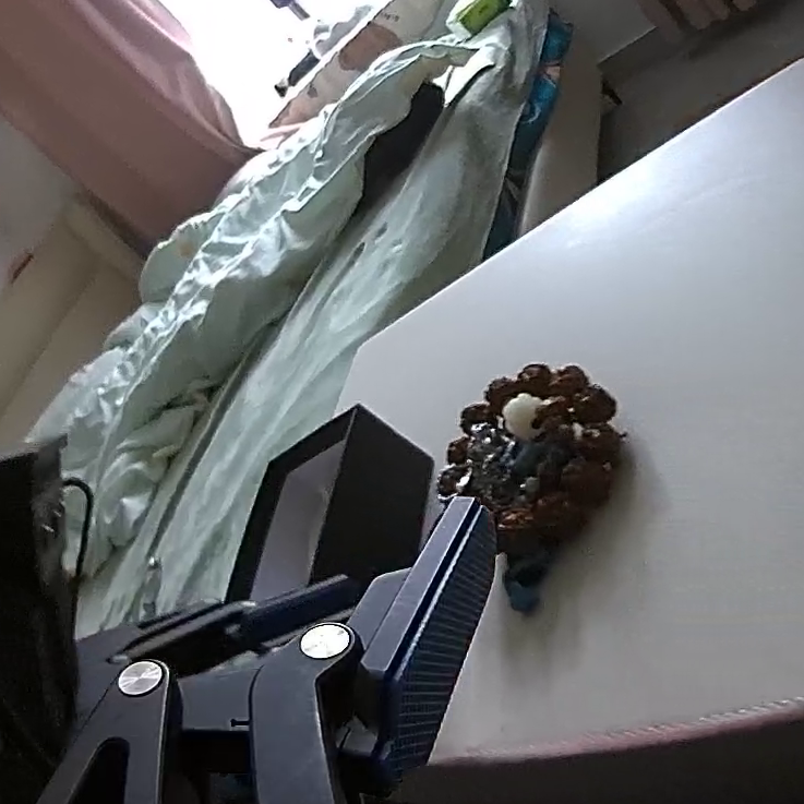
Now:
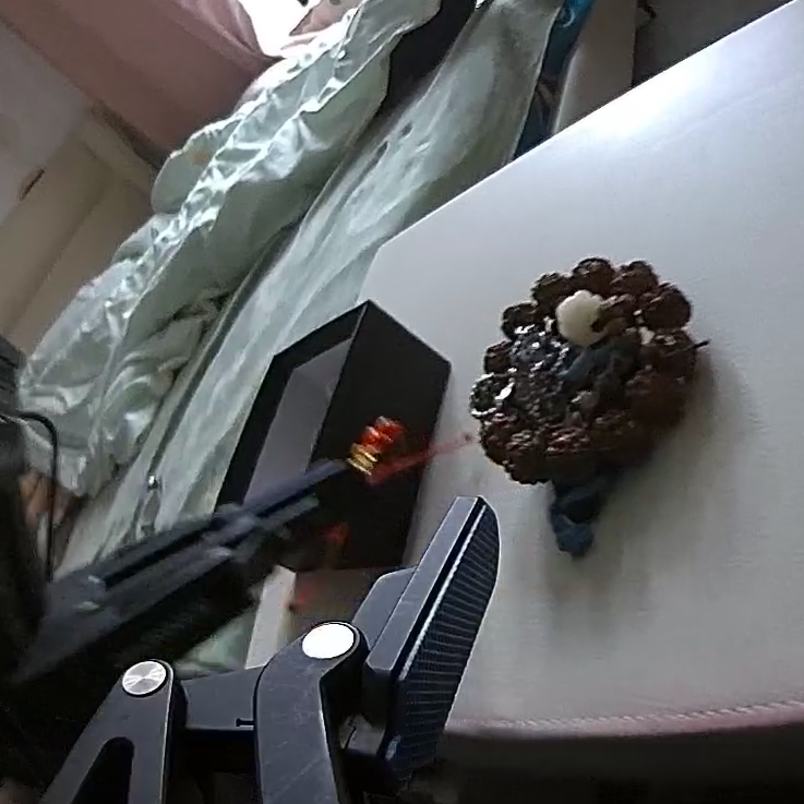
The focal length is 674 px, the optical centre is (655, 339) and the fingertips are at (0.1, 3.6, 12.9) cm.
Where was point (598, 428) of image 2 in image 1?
[539, 508]
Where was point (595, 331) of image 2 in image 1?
[534, 427]
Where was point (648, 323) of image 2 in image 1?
[579, 419]
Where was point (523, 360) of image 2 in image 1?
[478, 453]
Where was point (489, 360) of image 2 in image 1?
[451, 453]
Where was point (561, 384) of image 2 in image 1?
[509, 472]
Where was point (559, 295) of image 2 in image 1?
[506, 396]
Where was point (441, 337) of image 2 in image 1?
[415, 432]
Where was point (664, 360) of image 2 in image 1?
[592, 450]
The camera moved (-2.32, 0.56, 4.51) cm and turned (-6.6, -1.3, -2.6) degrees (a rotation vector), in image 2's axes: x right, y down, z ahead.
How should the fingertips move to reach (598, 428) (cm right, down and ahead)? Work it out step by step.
Same point in image 1: (539, 508)
Lens distortion: small
Corrected for the turn = (539, 508) rotated by (6.6, 1.3, 2.6) degrees = (551, 422)
Parallax in x = 551 - 598 = -47 px
Pixels from centre = 551 - 655 = -104 px
Depth = (focal length · move right - pixels from centre · move ahead) / parallax = (674 · (-2.32) - (-104) · 4.51) / (-47) = (-1563.68 - (-469.04)) / (-47) = -1094.64 / (-47) = 23.3 cm
Right of the camera = (x - centre x) · depth / focal length = (598 - 655) · 23.3 / 674 = -2.0 cm
Down from the camera = (y - centre y) · depth / focal length = (428 - 339) · 23.3 / 674 = 3.1 cm
From the fingertips = (right, down, depth) - fingertips = (-2.0, 3.1, 23.3) - (0.1, 3.6, 12.9) = (-2.1, -0.5, 10.4) cm
Between the fingers? no
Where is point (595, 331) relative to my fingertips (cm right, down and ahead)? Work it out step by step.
Same point in image 1: (534, 427)
Lens distortion: small
Corrected for the turn = (534, 427) rotated by (6.6, 1.3, 2.6) degrees = (549, 344)
Parallax in x = 549 - 595 = -46 px
Pixels from centre = 549 - 655 = -106 px
Depth = (focal length · move right - pixels from centre · move ahead) / parallax = (674 · (-2.32) - (-106) · 4.51) / (-46) = (-1563.68 - (-478.06)) / (-46) = -1085.62 / (-46) = 23.6 cm
Right of the camera = (x - centre x) · depth / focal length = (595 - 655) · 23.6 / 674 = -2.1 cm
Down from the camera = (y - centre y) · depth / focal length = (331 - 339) · 23.6 / 674 = -0.3 cm
From the fingertips = (right, down, depth) - fingertips = (-2.1, -0.3, 23.6) - (0.1, 3.6, 12.9) = (-2.2, -3.9, 10.7) cm
Between the fingers? no
